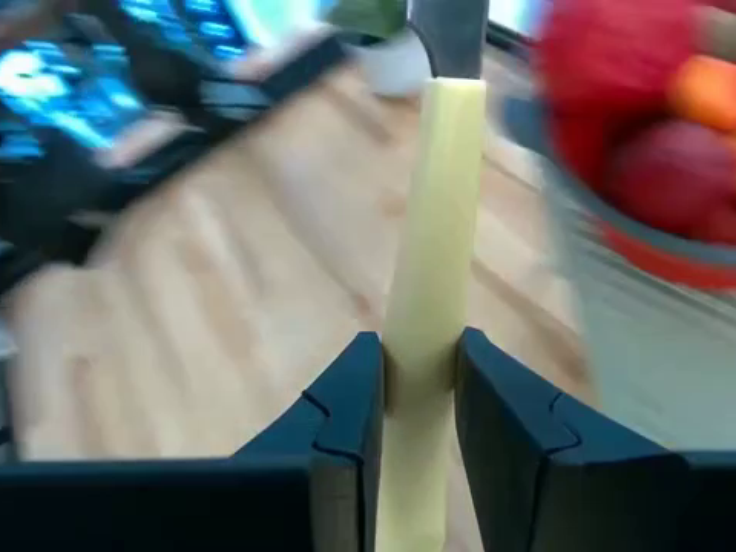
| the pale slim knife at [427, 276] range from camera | 0.100 metres |
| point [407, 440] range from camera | 0.107 metres |
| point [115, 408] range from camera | 0.526 metres |
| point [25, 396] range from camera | 0.575 metres |
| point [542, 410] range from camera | 0.069 metres |
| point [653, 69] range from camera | 0.214 metres |
